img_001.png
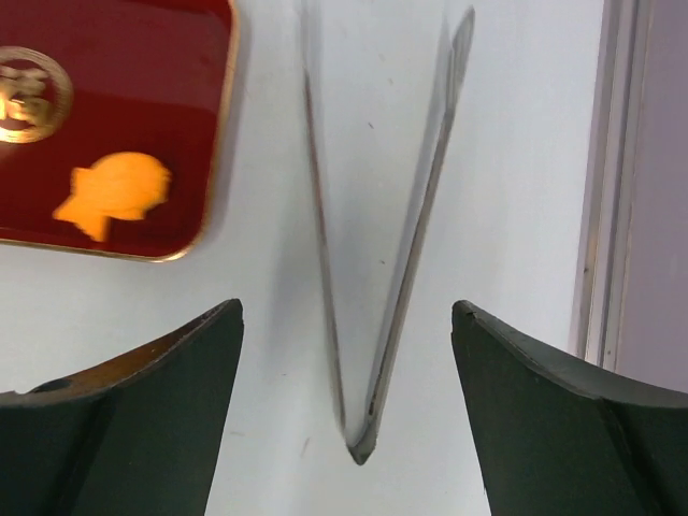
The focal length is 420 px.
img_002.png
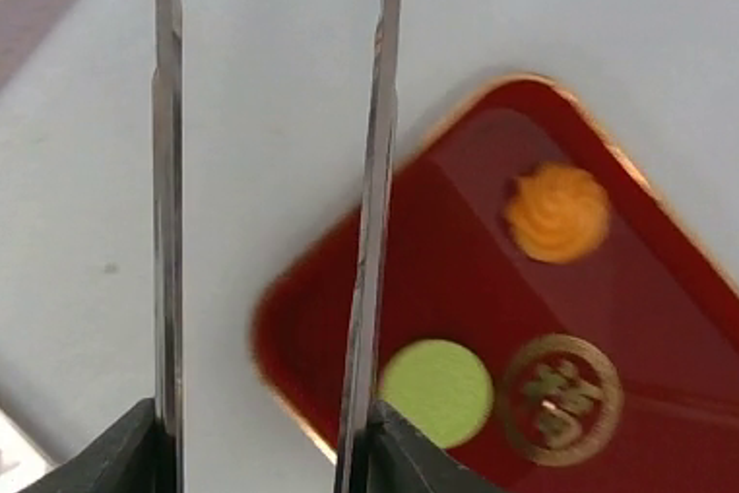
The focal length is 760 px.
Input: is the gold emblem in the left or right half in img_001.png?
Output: left
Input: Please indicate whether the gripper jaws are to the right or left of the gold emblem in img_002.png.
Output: left
